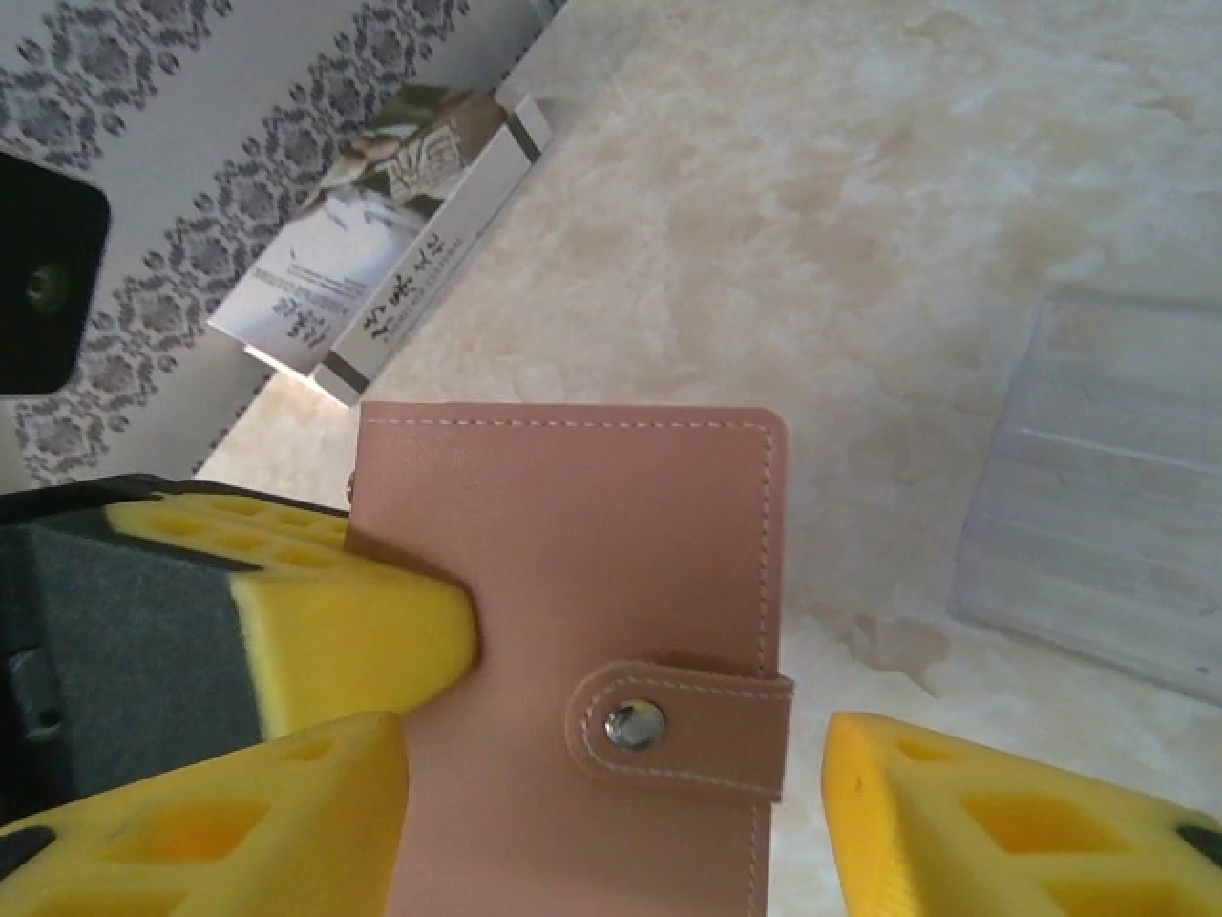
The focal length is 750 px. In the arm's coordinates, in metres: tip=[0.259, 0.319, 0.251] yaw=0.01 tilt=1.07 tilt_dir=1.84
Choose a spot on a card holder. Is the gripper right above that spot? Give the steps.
Card holder: pixel (600, 768)
Spot straight below the gripper: (715, 795)
Offset right in the picture ≈ -0.017 m
Offset up in the picture ≈ 0.004 m
Picture right, in the arm's axes = (cos(yaw), sin(yaw)) = (cos(0.01), sin(0.01)) = (1.000, 0.010)
Picture up, in the arm's axes = (-sin(yaw), cos(yaw)) = (-0.010, 1.000)
Move = offset right × picture right + offset up × picture up = -0.017 × (1.000, 0.010) + 0.004 × (-0.010, 1.000) = (-0.017, 0.004) m
Goal = tip + move = (0.259, 0.319) + (-0.017, 0.004) = (0.242, 0.323) m
Distance to move = √((-0.017)² + 0.004²) = 0.017 m
Lined up (within 0.02 m)? 0.017 < 0.02, so yes
